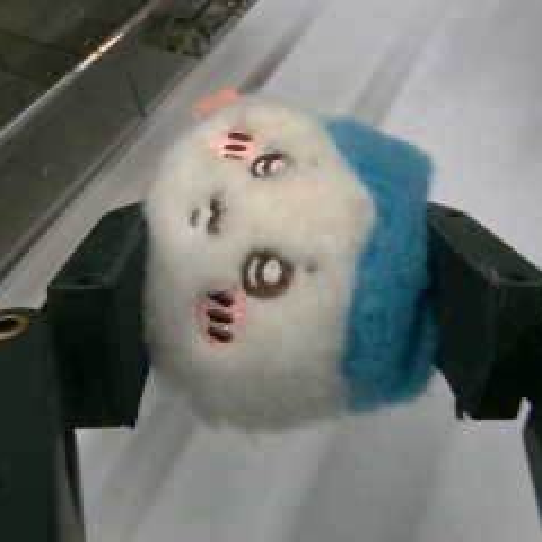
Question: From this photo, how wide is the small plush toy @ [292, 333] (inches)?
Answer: Roughly 1.9in

